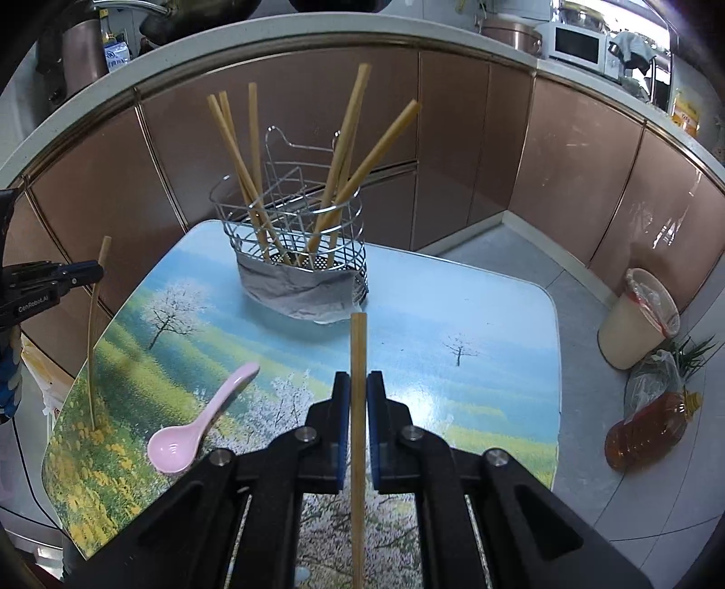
Of the surface at column 483, row 129 and the surface at column 255, row 182, which is a longer way from the camera?
Options: the surface at column 483, row 129 | the surface at column 255, row 182
Answer: the surface at column 483, row 129
Give me the range from the camera to the surface at column 375, row 536.
Options: 8.9 cm | 27.5 cm | 15.7 cm
Answer: 15.7 cm
How far back from the lens is the surface at column 253, row 396?
Options: 13.6 cm | 4.5 cm | 23.6 cm | 7.8 cm
Answer: 23.6 cm
